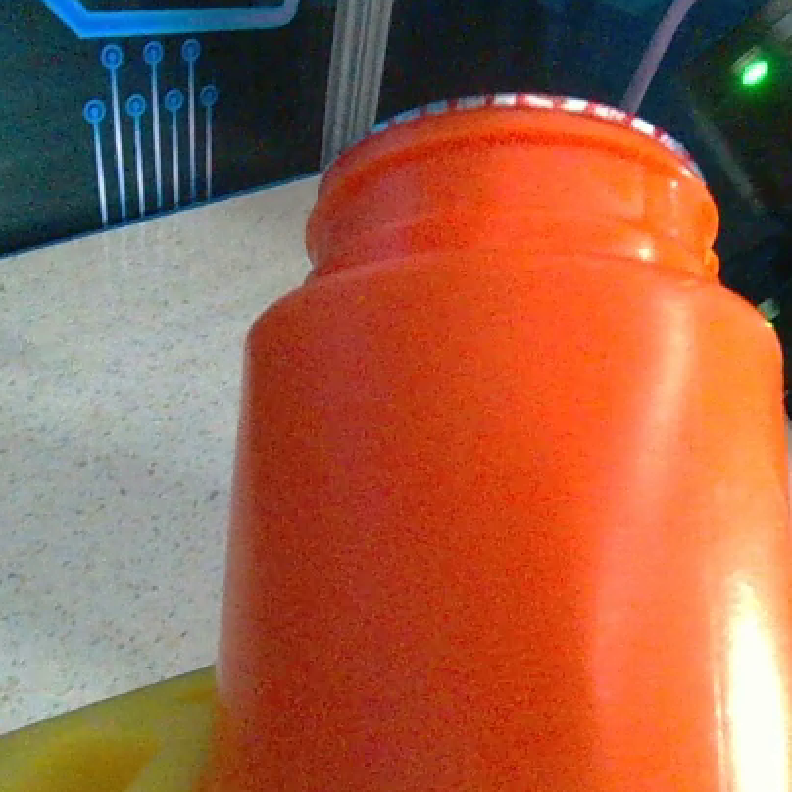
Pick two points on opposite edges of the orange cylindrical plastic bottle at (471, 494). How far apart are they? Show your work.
Physical size ≈ 4.7 cm
Opposite edges: (234, 494), (787, 494)
Apparent size = 787 - 234 = 553 px
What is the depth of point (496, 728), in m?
0.051
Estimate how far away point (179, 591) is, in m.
0.375
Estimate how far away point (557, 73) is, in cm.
68.3
